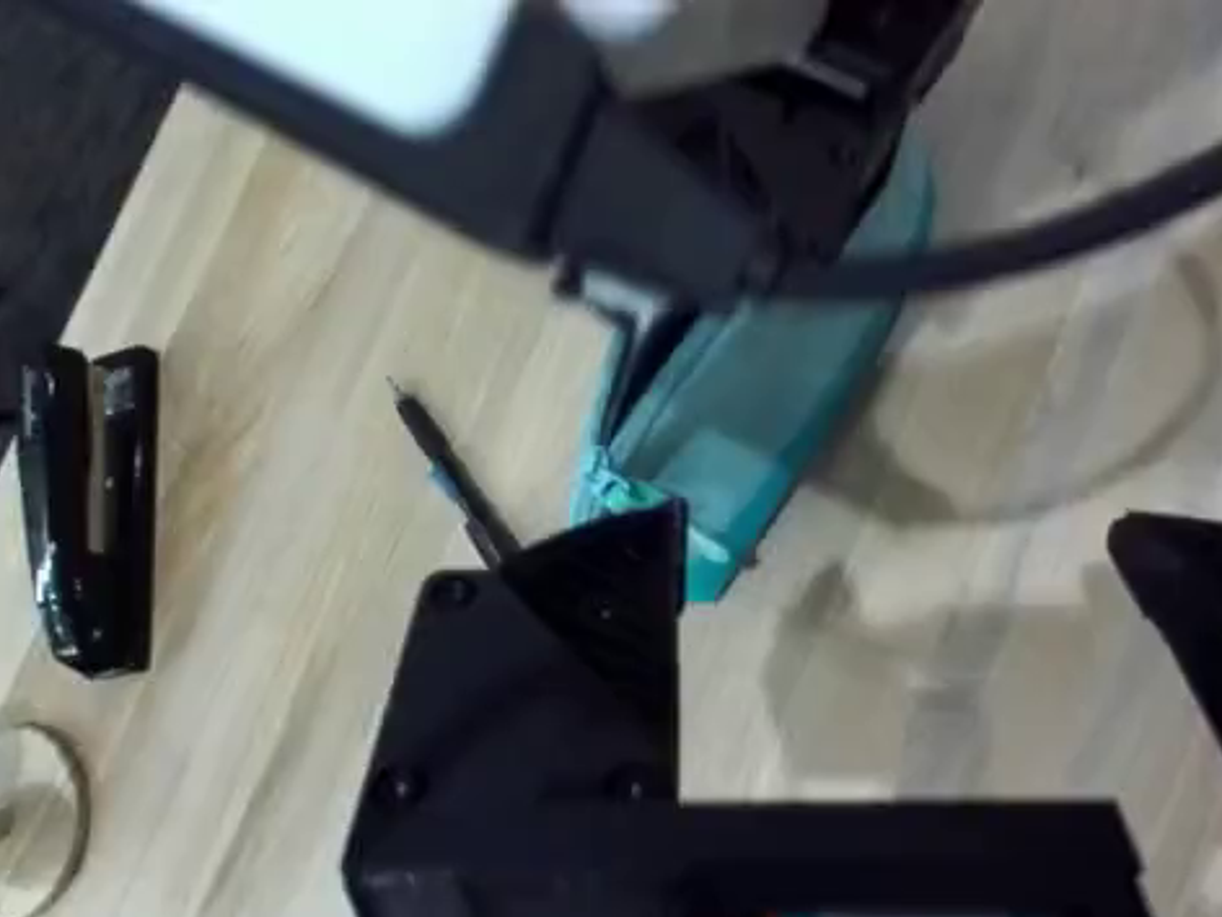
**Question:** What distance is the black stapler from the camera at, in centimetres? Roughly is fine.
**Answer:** 50 centimetres

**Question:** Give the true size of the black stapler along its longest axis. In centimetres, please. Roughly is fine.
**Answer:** 17 centimetres

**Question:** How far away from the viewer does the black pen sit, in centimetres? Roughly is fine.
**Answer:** 46 centimetres

